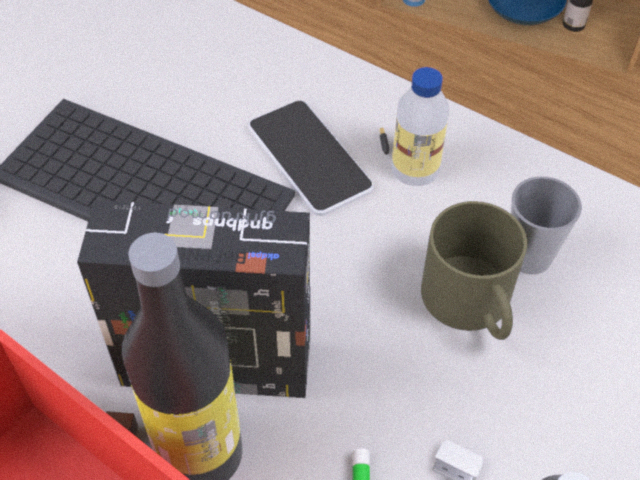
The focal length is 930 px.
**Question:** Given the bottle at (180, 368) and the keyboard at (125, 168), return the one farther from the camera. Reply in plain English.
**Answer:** Farther: the keyboard

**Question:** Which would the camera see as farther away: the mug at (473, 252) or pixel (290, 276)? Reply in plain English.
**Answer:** That would be the mug at (473, 252).

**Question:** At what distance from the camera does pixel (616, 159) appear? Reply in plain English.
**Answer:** I'd estimate 199.6 centimeters.

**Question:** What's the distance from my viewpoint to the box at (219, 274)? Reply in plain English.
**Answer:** It's roughly 70.0 centimeters from the lens.

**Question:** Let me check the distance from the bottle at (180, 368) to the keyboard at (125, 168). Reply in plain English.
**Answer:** Around 40.8 centimeters, point to point.

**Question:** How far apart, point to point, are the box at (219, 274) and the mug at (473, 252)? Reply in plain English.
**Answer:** Straight line: 33.3 centimeters.

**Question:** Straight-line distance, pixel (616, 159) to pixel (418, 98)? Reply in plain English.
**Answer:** Best guess: 120.3 centimeters.

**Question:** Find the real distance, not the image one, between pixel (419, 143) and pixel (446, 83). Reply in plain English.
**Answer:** It's about 122.3 centimeters.

